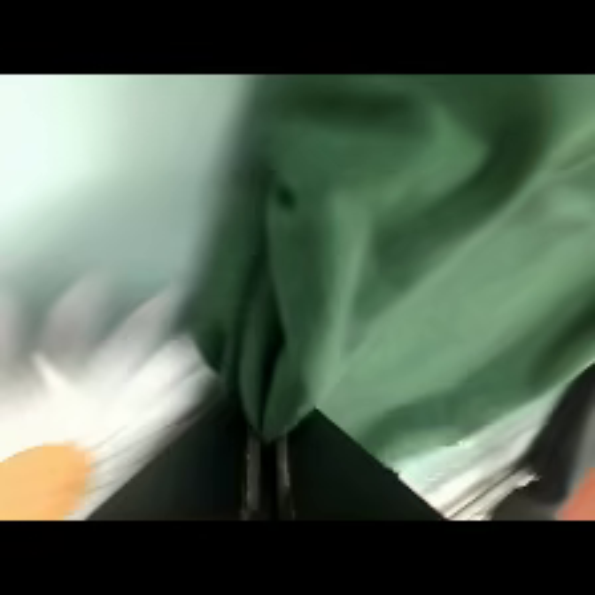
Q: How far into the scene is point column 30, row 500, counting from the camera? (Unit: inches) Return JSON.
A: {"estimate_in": 6.8}
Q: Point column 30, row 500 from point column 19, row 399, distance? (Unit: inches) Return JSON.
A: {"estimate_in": 1.5}
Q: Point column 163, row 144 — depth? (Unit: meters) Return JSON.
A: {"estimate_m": 0.131}
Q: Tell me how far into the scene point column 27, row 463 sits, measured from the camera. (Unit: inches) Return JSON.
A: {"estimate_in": 6.4}
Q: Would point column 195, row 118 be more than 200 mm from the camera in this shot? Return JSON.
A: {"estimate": false}
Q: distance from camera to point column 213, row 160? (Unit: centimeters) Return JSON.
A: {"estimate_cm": 14.4}
